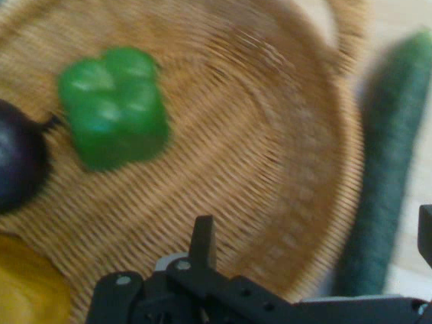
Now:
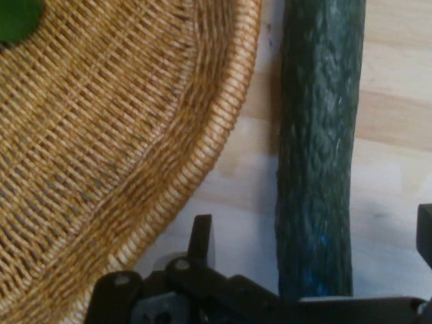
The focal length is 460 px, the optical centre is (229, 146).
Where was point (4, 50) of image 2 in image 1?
[130, 164]
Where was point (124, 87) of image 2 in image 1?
[221, 205]
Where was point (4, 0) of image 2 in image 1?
[155, 143]
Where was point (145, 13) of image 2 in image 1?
[243, 153]
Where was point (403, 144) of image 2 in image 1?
[426, 276]
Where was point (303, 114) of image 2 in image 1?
[365, 254]
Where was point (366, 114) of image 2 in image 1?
[401, 251]
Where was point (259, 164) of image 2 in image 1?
[320, 278]
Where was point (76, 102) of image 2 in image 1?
[184, 212]
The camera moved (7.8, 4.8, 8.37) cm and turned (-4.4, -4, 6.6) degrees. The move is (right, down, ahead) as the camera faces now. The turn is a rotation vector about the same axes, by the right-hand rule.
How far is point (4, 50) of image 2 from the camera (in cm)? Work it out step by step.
In image 1: (130, 164)
Lens distortion: small
With the camera's turn undone = (130, 164) rotated by (4.4, 4, -6.6) degrees = (164, 138)
Disparity in x = 164 - 4 = 160 px
Pixels from centre = 164 - 229 = -65 px
Depth = (focal length * move right - pixels from centre * move ahead) / disparity = (460 * 7.8 - (-65) * 8.37) / 160 = (3588 - (-544.05)) / 160 = 4132.05 / 160 = 25.8 cm
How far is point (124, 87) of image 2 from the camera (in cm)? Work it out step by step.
In image 1: (221, 205)
Lens distortion: small
With the camera's turn undone = (221, 205) rotated by (4.4, 4, -6.6) degrees = (258, 168)
Disparity in x = 258 - 124 = 134 px
Pixels from centre = 258 - 229 = 29 px
Depth = (focal length * move right - pixels from centre * move ahead) / disparity = (460 * 7.8 - 29 * 8.37) / 134 = (3588 - 242.73) / 134 = 3345.27 / 134 = 25.0 cm
